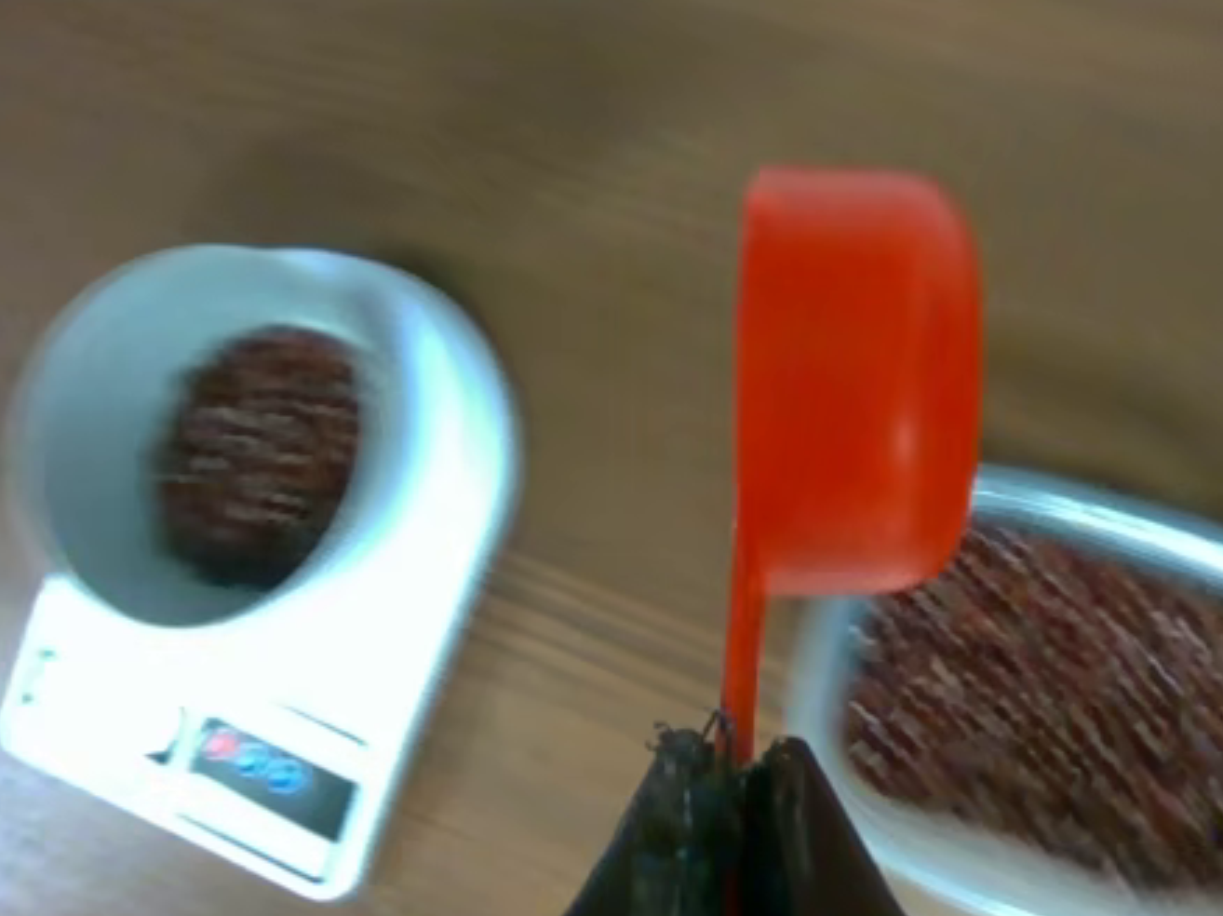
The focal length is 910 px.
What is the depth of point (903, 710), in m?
0.274
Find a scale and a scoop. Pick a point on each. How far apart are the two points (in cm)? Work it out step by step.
Scale: at (221, 705), depth: about 33.1 cm
Scoop: at (855, 319), depth: about 9.3 cm
Difference across the image: about 23.2 cm
Depth difference = 33.1 - 9.3 = 23.8 cm
Total distance = sqrt(difference across the image^2 + depth difference^2) = sqrt(23.2^2 + 23.8^2) = 33.2 cm
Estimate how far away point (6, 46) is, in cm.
41.2
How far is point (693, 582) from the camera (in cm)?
33.9
